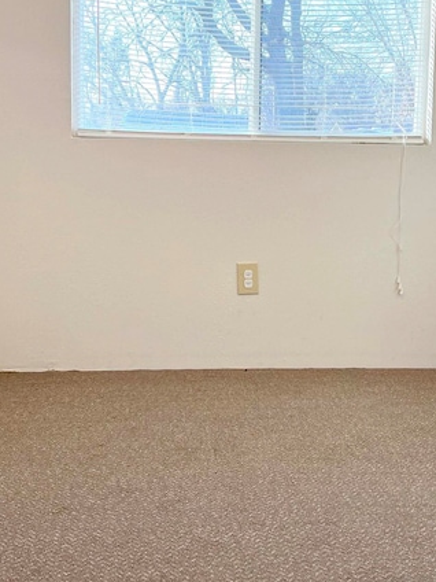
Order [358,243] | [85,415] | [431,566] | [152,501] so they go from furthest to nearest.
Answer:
[358,243] > [85,415] > [152,501] > [431,566]

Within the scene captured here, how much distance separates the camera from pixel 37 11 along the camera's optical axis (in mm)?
3208

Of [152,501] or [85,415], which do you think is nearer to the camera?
[152,501]

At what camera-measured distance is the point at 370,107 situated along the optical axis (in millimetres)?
3376

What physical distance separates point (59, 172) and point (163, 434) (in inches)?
51.3

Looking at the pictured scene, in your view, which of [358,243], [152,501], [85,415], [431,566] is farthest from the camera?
[358,243]

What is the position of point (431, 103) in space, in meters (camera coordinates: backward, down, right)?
(-3.35, -0.86, 0.98)

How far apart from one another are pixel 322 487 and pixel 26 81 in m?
2.12

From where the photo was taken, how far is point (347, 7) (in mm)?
3273

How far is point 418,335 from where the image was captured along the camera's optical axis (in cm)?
353

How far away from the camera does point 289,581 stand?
1.80m

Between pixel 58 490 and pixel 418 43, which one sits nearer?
pixel 58 490

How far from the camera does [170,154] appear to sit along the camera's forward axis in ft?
11.0

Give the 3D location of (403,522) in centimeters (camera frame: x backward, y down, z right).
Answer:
(-208, 61, 50)

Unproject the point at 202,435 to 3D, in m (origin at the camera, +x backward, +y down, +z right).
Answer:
(-2.69, 0.49, -0.05)

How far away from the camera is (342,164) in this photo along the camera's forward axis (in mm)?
3386

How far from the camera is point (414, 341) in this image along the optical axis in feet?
11.6

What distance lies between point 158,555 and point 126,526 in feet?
0.57

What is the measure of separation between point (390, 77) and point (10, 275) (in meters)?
1.93

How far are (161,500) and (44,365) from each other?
1429 millimetres

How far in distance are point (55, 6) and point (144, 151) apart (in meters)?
0.73

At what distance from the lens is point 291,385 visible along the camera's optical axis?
10.7 feet

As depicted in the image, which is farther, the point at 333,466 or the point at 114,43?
the point at 114,43
